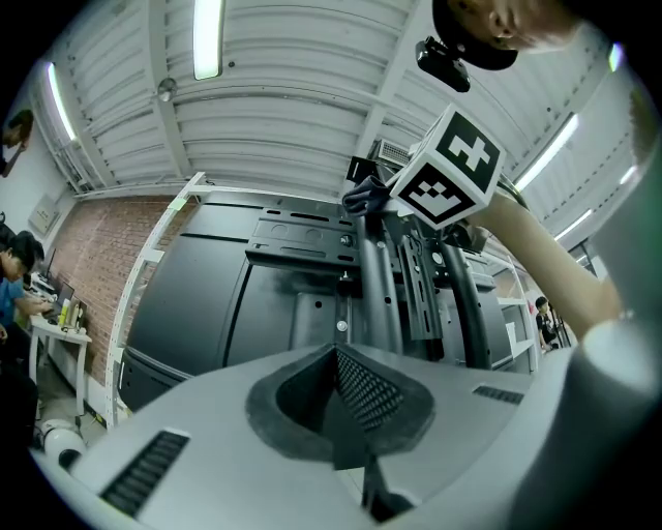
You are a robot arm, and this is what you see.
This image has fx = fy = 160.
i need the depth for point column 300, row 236 Its depth is about 290 mm.
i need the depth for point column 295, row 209 Its depth is about 463 mm.
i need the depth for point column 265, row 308 Its depth is about 285 mm.
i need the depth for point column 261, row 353 Its depth is about 240 mm.
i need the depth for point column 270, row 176 Its depth is about 1649 mm.
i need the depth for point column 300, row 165 Its depth is about 1538 mm.
